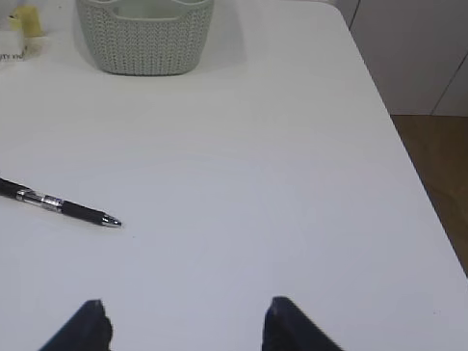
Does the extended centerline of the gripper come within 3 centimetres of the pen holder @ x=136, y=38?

No

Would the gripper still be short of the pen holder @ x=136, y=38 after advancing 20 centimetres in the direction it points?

Yes

